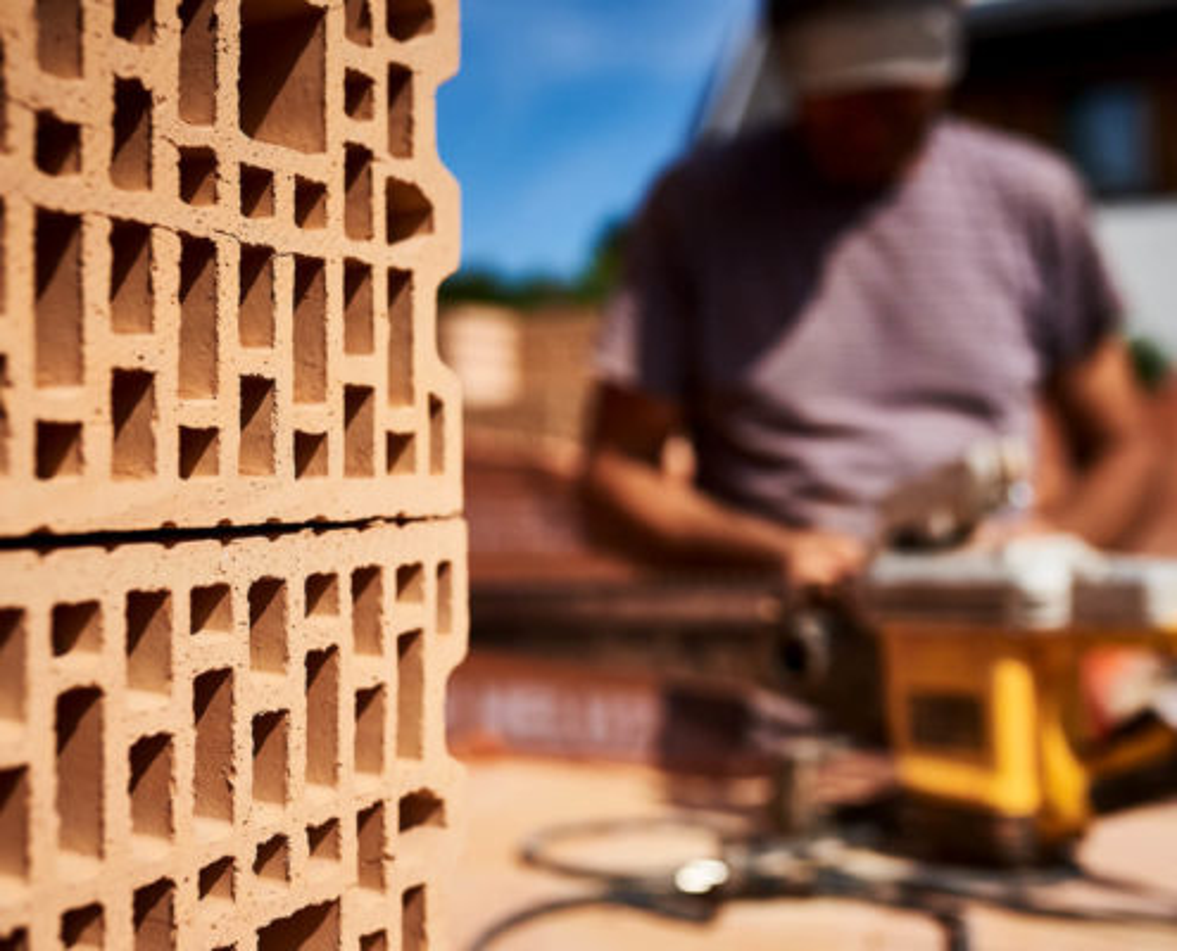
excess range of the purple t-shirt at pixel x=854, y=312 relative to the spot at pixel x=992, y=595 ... 0.4 m
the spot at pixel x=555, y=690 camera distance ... 2.1 m
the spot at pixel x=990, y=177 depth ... 2.1 m
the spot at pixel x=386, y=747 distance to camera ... 1.1 m
